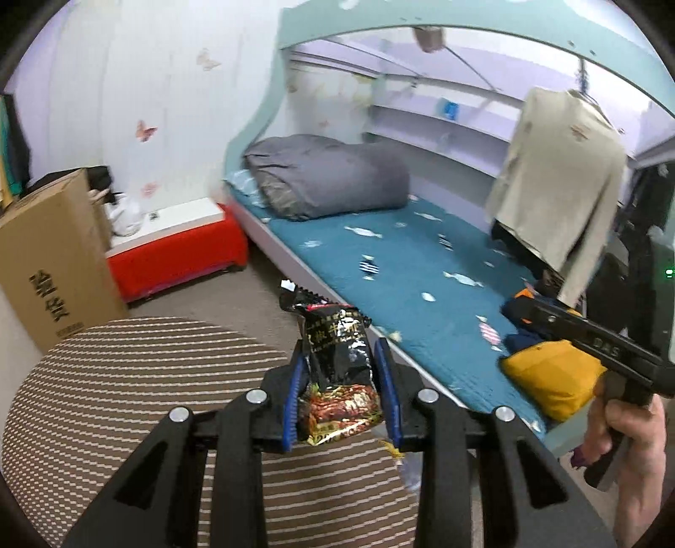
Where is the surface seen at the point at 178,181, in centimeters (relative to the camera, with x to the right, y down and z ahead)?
(-94.7, -59.2, 122.5)

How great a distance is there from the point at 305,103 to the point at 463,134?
1055 mm

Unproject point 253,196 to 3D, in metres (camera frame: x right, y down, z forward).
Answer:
(-0.467, -0.465, 1.304)

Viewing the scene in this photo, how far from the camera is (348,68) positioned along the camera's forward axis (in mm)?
1403

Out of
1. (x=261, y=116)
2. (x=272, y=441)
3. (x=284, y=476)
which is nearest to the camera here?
(x=272, y=441)

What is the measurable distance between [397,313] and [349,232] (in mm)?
526

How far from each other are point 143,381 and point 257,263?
1423 millimetres

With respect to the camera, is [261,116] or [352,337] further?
[261,116]

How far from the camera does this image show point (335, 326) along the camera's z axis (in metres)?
0.115

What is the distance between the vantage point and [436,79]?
1306mm

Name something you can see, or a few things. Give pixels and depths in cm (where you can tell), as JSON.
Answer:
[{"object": "cardboard box", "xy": [51, 261]}, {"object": "black snack wrapper", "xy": [338, 371], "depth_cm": 10.0}, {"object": "round dotted table", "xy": [127, 401]}, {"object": "grey quilt", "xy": [329, 181], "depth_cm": 117.0}, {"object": "red bench", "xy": [177, 257], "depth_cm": 115.1}, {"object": "blue cover", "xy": [401, 270], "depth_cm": 98.0}]

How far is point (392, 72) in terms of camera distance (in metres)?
1.487

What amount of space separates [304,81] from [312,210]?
3.305 feet

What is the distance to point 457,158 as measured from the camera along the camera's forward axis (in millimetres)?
1373

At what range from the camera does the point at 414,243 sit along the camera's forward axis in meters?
1.188

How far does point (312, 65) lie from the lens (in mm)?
1262

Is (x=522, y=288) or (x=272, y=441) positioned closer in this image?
(x=272, y=441)

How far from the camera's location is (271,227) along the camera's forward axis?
1139 millimetres
